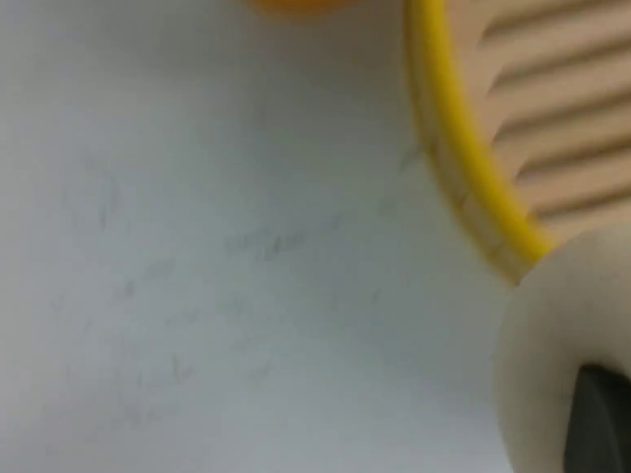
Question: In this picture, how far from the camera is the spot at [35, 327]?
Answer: Its depth is about 27.3cm.

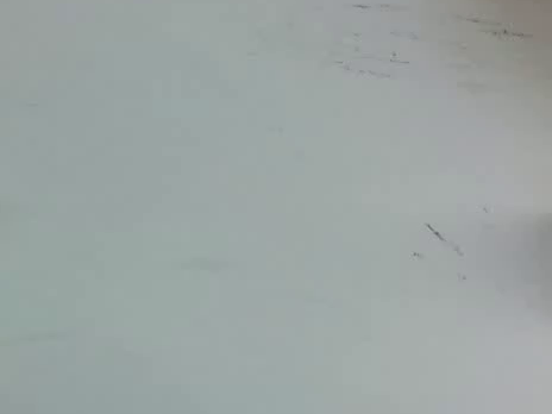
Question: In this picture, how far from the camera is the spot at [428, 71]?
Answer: Its depth is about 39.5cm.

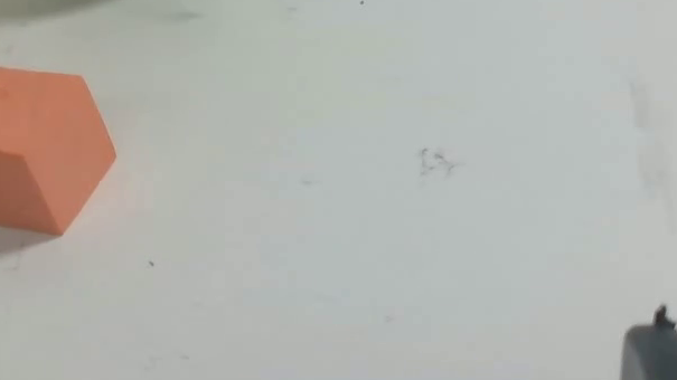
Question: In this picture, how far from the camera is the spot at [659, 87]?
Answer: Its depth is about 32.2cm.

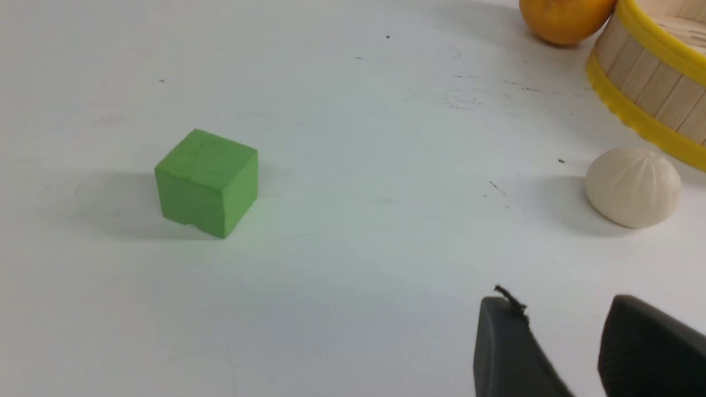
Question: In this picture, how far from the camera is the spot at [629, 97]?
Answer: Its depth is about 38.9cm.

